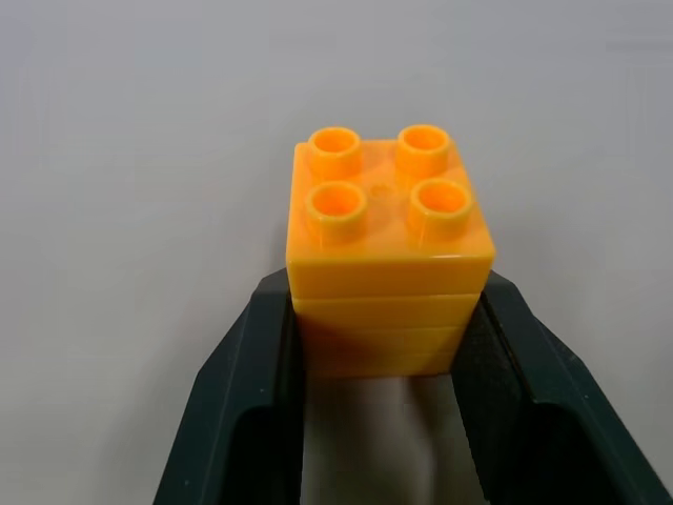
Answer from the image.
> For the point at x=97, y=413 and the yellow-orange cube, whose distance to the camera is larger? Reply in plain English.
Looks like the point at x=97, y=413.
